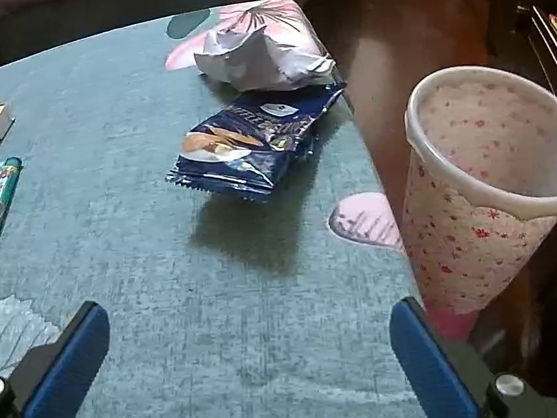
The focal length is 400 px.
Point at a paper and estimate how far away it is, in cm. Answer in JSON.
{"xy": [248, 61], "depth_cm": 26.1}
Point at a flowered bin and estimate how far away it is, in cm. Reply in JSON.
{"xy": [504, 161], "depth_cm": 46.8}
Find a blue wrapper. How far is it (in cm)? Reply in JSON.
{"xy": [241, 149], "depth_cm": 19.8}
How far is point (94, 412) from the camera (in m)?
0.15
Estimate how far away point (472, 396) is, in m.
0.07
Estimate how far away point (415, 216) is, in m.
0.42
